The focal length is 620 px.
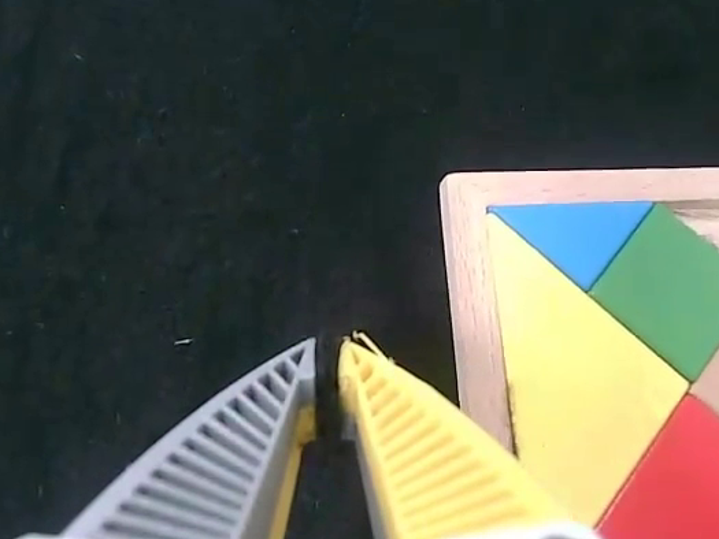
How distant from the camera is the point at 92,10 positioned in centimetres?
19.1

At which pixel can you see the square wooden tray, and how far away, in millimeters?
[462,283], 176 millimeters

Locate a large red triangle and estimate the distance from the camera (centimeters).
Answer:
[710,487], 16.5 centimeters

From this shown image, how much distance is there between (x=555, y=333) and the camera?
17.3 cm

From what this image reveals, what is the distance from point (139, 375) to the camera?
0.535ft

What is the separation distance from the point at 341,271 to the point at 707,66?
0.458 ft

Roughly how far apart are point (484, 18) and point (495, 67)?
0.02 m

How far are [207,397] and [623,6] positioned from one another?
18.2cm

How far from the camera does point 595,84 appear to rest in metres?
0.20

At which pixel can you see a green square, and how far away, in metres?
(674, 289), 0.180 metres

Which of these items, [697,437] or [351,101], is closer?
[697,437]

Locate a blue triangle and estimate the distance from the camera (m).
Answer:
[573,231], 0.182 m

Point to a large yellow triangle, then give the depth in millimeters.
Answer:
[578, 380], 170 millimeters

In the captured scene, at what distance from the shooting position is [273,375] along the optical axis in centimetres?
12.0

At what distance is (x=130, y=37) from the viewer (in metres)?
0.19

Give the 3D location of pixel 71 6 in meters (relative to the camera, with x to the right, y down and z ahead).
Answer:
(-0.088, -0.081, 0.190)

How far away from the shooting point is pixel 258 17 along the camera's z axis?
19.5 centimetres

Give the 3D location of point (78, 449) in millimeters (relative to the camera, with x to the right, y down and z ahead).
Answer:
(-70, 45, 157)

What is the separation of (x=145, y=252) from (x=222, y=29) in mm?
75

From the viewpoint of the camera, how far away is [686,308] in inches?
7.02
